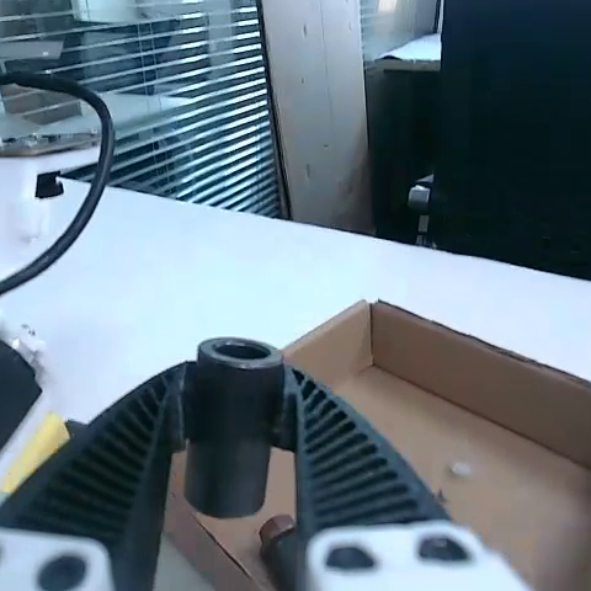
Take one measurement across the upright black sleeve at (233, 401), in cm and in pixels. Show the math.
Physical span ≈ 4.0 cm
Opposite edges: (219, 517), (242, 339)
Span in pixels = √((242 − 219)² + (517 − 339)²) = 179 px
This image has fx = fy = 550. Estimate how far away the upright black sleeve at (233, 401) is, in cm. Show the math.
Distance from the camera = focal length × physical span / span in pixels = 550 × 4.0 / 179 = 12.3 cm
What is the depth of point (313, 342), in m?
0.284
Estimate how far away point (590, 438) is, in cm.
24.7
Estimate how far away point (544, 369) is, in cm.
25.4
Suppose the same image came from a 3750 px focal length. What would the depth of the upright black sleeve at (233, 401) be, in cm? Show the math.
Distance from the camera = focal length × physical span / span in pixels = 3750 × 4.0 / 179 = 83.8 cm
